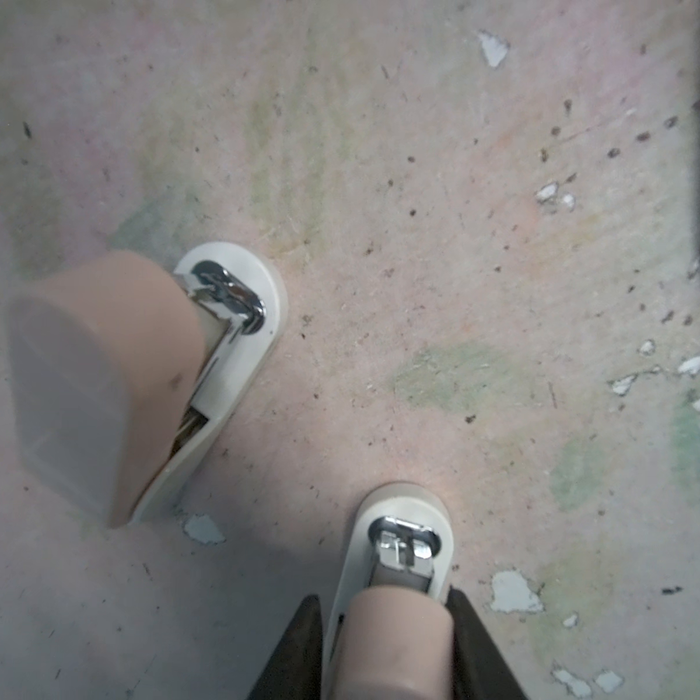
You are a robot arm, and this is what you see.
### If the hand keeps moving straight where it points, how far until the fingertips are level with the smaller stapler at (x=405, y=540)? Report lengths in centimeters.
1.3 centimeters

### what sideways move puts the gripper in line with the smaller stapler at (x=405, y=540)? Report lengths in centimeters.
0.8 centimeters right

